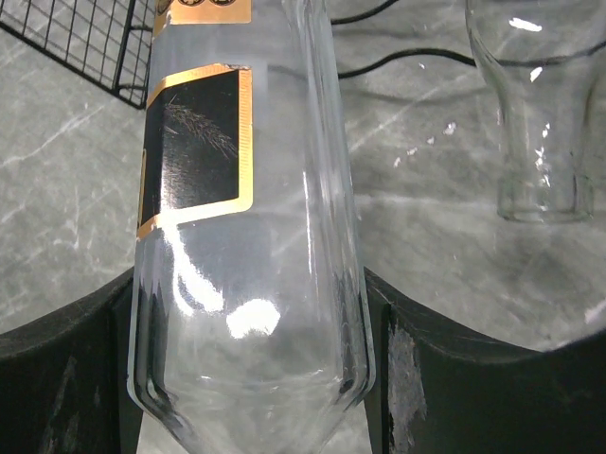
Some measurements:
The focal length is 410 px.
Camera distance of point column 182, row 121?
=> Approximately 12.1 centimeters.
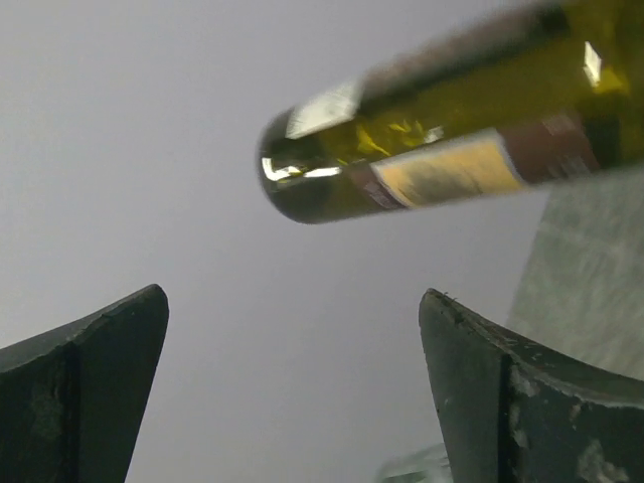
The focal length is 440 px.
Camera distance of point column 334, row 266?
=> Approximately 63.5 centimeters.
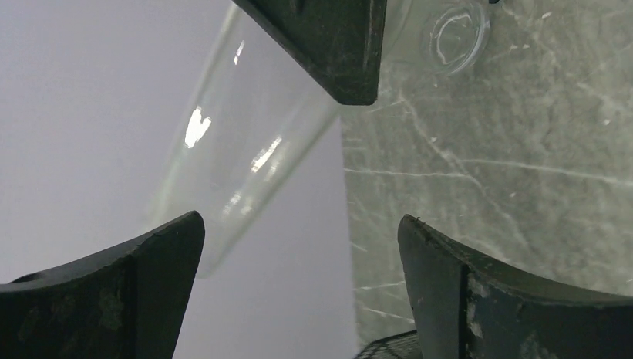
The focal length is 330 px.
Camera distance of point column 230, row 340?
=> Approximately 55.2 centimeters.
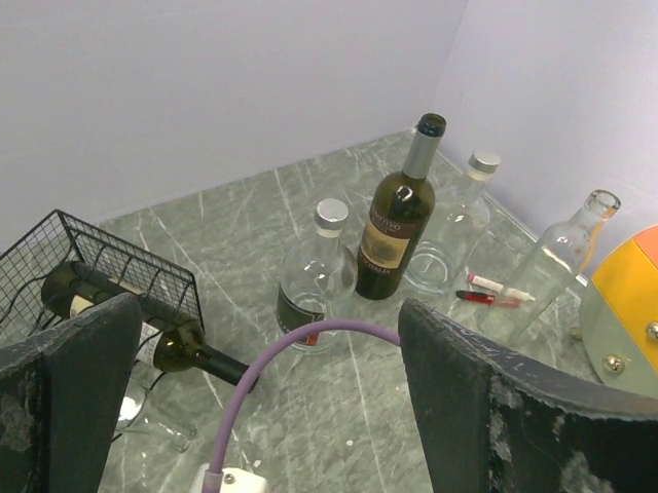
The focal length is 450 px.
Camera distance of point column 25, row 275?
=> Approximately 60.5 centimeters.
